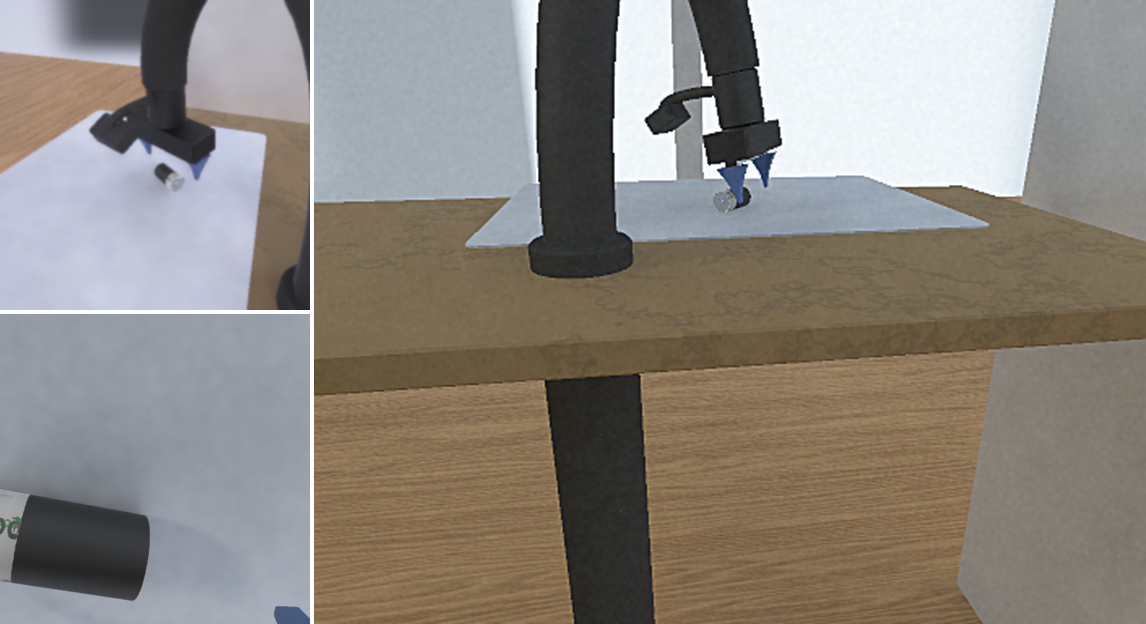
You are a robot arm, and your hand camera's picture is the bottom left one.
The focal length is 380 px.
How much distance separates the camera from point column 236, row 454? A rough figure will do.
The z-distance from the camera to point column 236, row 454 is 12 centimeters.
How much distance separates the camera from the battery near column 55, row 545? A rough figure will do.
The z-distance from the camera to the battery near column 55, row 545 is 10 centimeters.
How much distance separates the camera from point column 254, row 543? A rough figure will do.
The z-distance from the camera to point column 254, row 543 is 14 centimeters.
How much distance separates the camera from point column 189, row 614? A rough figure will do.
The z-distance from the camera to point column 189, row 614 is 16 centimeters.
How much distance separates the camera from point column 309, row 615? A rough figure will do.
The z-distance from the camera to point column 309, row 615 is 16 centimeters.
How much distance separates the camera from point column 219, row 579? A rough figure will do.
The z-distance from the camera to point column 219, row 579 is 15 centimeters.
